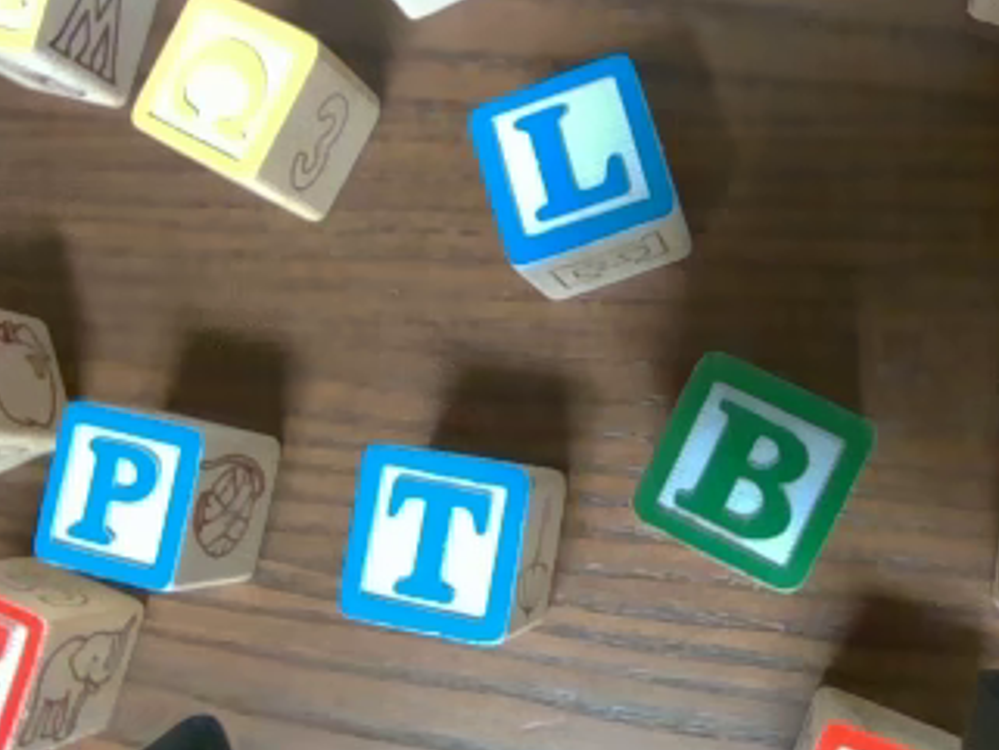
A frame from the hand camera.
### Suppose the blue block @ (431, 571) is pushed on its right side, camera view. Does it slide toward the yellow block @ (228, 76)?
yes

### If I flick the yellow block @ (228, 76) sideways toward whichever left-or-right border of the image is farthest, does it go right or left?
right

### With a dark bar growing down from the image's top, would the blue block @ (431, 571) stay uncovered longer than the yellow block @ (228, 76)?
yes

